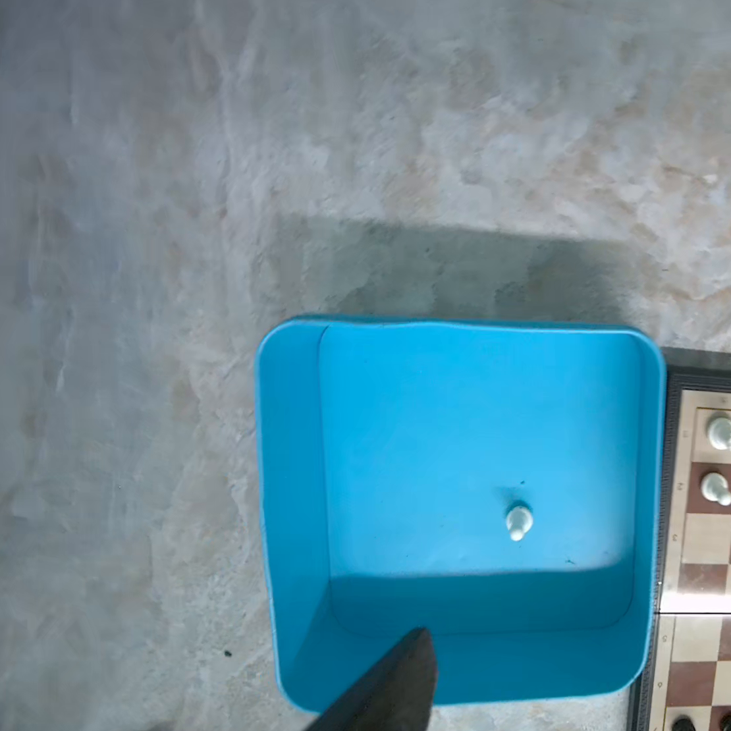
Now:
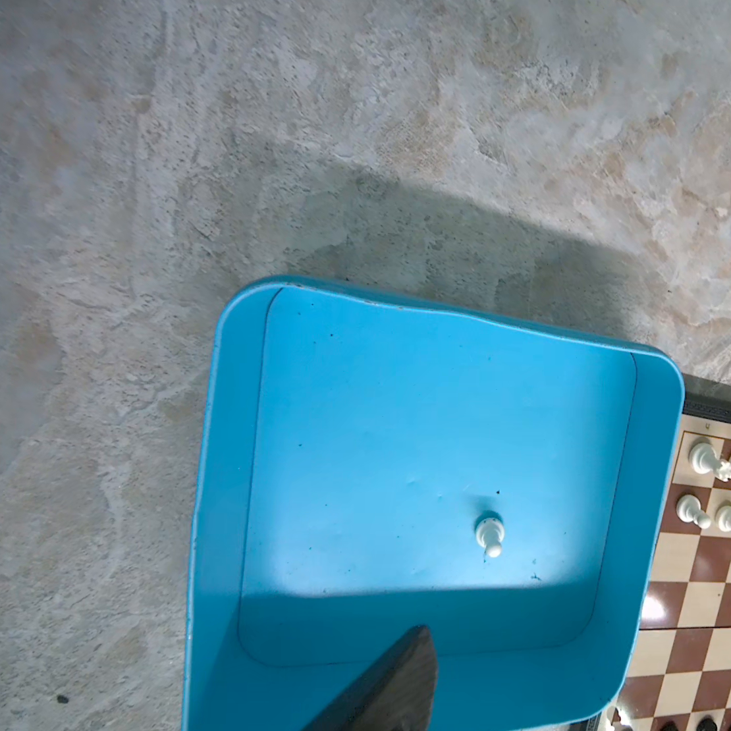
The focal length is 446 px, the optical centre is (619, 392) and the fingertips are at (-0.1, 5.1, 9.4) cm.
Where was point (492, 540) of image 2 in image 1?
[518, 527]
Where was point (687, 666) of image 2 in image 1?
out of view
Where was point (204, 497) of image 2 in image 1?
[267, 501]
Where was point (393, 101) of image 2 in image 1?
[387, 159]
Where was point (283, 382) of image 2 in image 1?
[333, 402]
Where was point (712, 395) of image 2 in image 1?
[729, 368]
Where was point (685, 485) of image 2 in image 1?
[707, 462]
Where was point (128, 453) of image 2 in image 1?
[244, 469]
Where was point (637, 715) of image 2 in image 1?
[692, 702]
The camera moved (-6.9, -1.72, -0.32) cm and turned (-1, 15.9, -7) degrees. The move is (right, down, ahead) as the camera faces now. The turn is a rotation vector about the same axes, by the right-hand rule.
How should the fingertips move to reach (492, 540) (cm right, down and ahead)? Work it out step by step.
Same point in image 1: (518, 527)
Lens distortion: small
Corrected for the turn = (518, 527) rotated by (1, -15.9, 7) degrees = (358, 511)
Parallax in x = 358 - 492 = -134 px
Pixels from centre = 358 - 619 = -261 px
Depth = (focal length * move right - pixels from centre * move ahead) / parallax = (446 * (-6.9) - (-261) * (-0.32)) / (-134) = (-3077.4 - 83.52) / (-134) = -3160.92 / (-134) = 23.6 cm
Right of the camera ≈ -6.7 cm
Down from the camera ≈ 7.3 cm
From the fingertips = (right, down, depth) - fingertips = (-6.7, 7.3, 23.6) - (-0.1, 5.1, 9.4) = (-6.6, 2.2, 14.2) cm
Is that point where the fingertips would close? no
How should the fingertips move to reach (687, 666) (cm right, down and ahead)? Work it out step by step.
Same point in image 1: out of view, so can't triangulate
Depth ≈ 30.9 cm
Right of the camera ≈ 4.7 cm
Down from the camera ≈ 17.7 cm
From the fingertips = (right, down, depth) - fingertips = (4.7, 17.7, 30.9) - (-0.1, 5.1, 9.4) = (4.8, 12.6, 21.5) cm
Is that point where the fingertips would close? no
